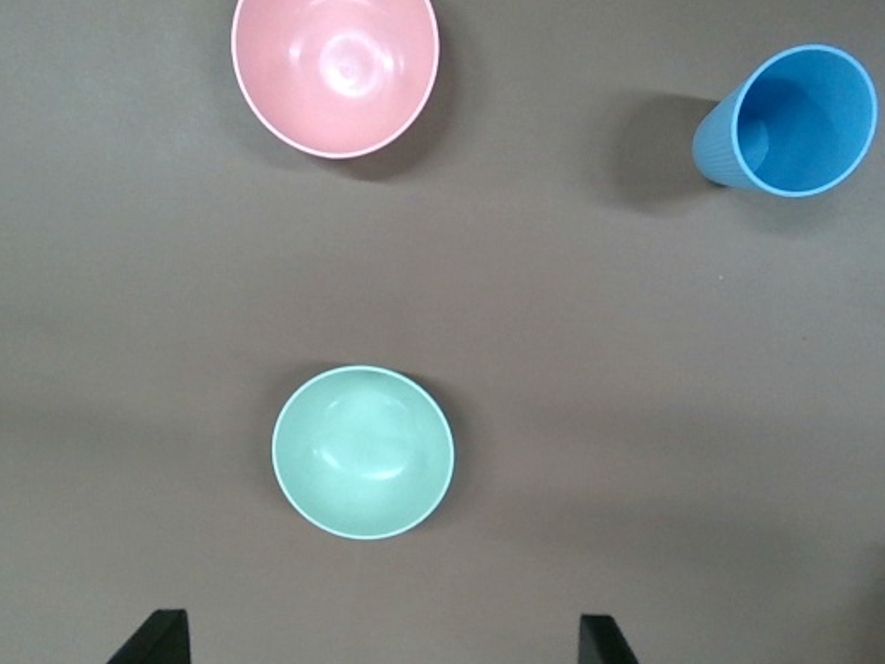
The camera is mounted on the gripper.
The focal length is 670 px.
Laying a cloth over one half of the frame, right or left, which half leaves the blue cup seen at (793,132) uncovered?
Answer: left
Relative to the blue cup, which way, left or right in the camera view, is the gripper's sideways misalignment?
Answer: left
